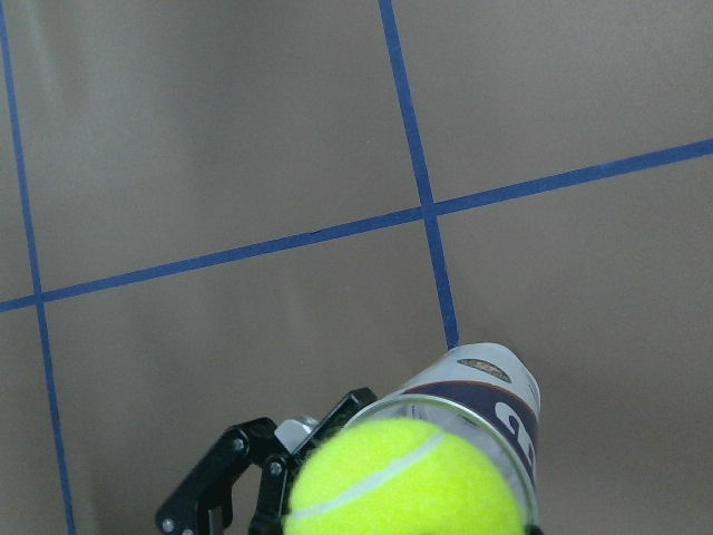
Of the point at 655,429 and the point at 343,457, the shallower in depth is the point at 343,457.
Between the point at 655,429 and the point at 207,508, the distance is 29.5 cm.
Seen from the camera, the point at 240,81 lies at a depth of 44.4 cm.
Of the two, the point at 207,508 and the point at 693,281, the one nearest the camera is the point at 207,508.
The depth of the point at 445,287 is 38.8 cm.
